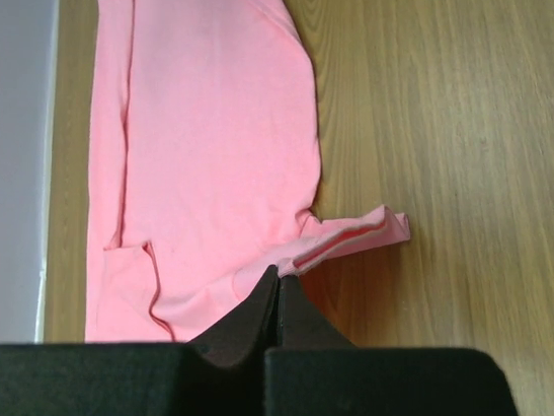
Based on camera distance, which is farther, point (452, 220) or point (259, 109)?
point (259, 109)

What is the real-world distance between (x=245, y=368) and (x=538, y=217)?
0.705 feet

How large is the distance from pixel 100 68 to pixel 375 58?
435mm

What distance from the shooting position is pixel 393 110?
26.8cm

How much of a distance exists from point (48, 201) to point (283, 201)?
0.490 m

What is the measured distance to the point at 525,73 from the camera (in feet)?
0.712

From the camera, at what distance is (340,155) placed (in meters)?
0.291

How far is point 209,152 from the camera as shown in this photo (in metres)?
0.389

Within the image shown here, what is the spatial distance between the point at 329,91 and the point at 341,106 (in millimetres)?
18

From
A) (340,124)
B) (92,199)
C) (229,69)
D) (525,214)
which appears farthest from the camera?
(92,199)

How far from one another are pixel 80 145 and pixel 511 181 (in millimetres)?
560

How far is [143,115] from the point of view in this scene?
18.75 inches

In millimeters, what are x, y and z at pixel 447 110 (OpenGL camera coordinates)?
(106, 61, -243)

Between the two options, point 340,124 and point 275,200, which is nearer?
point 340,124

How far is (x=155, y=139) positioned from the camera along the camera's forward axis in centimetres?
45.3

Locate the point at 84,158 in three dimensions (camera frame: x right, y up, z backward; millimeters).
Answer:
(-270, 69, -573)

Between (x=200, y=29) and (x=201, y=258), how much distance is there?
237 millimetres

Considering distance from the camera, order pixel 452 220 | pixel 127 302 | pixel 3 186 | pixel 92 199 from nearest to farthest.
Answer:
pixel 452 220 < pixel 127 302 < pixel 92 199 < pixel 3 186

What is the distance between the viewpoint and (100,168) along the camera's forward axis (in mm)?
533

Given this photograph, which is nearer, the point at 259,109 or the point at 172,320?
the point at 259,109

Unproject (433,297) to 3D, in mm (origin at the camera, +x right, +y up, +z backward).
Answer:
(96, -55, -234)

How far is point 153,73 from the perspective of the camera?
0.473 metres

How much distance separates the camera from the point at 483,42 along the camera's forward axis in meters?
0.234
